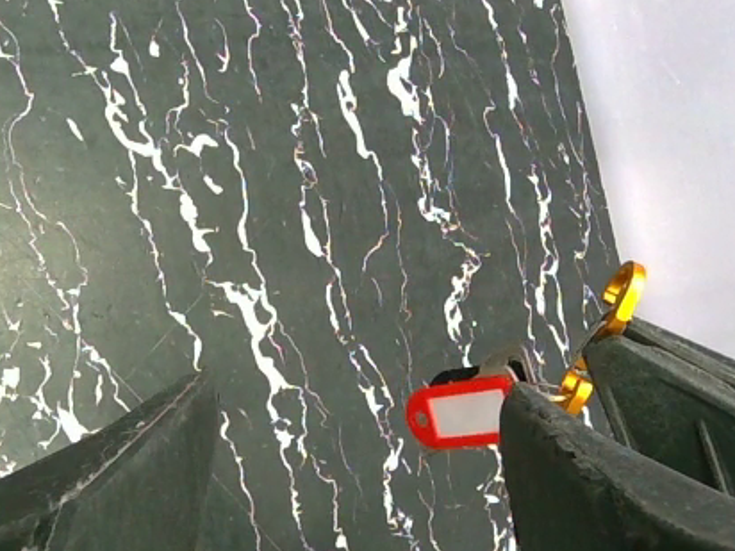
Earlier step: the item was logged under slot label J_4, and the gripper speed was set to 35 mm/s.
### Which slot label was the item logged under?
Slot J_4

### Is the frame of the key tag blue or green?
Red

### Does the point near x=459, y=411 lie on the left-hand or right-hand side of the gripper?
right

### How much does the wrist need to advance for the fingertips to be even with the point near x=459, y=411 (cm)? Digits only.
4

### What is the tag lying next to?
The tag is next to the gripper's right finger, on the dark marbled surface.

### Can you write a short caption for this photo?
A gripper reaches over a dark surface streaked with white, with a small plastic tag near one of its fingers.

